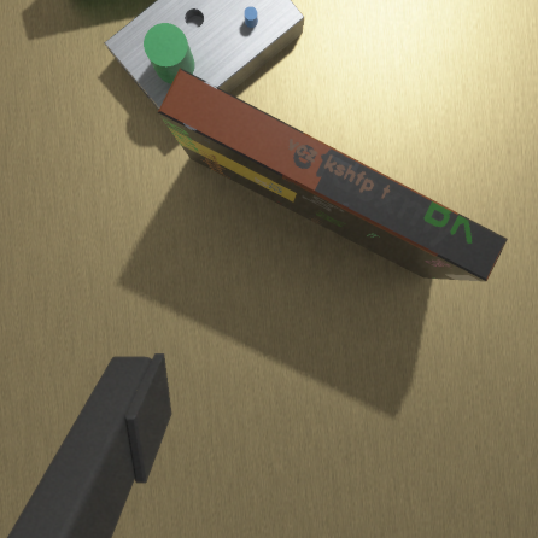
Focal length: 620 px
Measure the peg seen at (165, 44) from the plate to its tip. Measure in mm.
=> Around 25 mm.
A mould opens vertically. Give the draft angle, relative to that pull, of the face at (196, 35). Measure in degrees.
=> Around 90 degrees.
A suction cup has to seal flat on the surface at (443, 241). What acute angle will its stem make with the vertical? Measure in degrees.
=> Around 0 degrees.
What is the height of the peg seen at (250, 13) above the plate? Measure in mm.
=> Around 9 mm.
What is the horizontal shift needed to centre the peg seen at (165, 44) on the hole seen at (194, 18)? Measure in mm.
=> Around 24 mm.
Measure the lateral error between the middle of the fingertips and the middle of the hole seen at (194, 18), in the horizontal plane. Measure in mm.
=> Around 156 mm.
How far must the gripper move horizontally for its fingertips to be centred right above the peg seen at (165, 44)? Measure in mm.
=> Around 140 mm.
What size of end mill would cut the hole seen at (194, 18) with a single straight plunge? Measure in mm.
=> Around 9 mm.
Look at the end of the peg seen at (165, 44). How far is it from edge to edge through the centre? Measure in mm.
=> Around 19 mm.
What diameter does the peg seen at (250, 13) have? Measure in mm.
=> Around 6 mm.
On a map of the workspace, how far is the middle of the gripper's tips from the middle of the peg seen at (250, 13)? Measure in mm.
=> Around 148 mm.
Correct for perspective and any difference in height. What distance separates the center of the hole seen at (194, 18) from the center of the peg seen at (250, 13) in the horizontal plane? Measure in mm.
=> Around 26 mm.
